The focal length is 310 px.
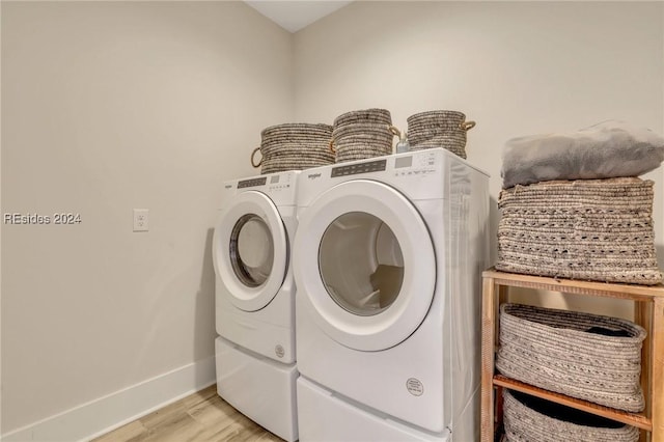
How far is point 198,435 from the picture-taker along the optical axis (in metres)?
1.34

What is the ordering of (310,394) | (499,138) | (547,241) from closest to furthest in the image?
(547,241)
(310,394)
(499,138)

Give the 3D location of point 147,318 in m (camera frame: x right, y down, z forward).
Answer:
(-0.92, 0.48, 1.53)

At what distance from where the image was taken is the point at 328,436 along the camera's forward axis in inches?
44.4

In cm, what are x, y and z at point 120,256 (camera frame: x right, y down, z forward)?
(-99, 17, 145)

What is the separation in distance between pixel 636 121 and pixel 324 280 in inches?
53.2

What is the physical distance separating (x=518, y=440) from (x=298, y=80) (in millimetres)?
2396

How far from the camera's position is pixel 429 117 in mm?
1339

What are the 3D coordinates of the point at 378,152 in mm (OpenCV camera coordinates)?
(194, -290, 1296)

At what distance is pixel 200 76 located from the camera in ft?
5.76

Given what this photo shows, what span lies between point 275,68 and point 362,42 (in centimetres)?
65

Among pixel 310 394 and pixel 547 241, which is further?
pixel 310 394

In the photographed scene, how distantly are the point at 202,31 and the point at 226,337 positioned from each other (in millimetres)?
1696

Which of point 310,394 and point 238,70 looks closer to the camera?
point 310,394

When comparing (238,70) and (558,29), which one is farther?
(238,70)

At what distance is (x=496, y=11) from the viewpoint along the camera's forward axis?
1.48 m

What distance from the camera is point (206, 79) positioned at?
1.79 m

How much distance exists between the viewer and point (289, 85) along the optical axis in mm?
2340

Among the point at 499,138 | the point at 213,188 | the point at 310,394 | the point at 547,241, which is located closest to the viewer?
the point at 547,241

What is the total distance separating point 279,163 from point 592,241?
126cm

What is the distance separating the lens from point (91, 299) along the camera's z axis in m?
1.36

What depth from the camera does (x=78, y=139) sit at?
1.32 metres

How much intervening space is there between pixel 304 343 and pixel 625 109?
1557 millimetres
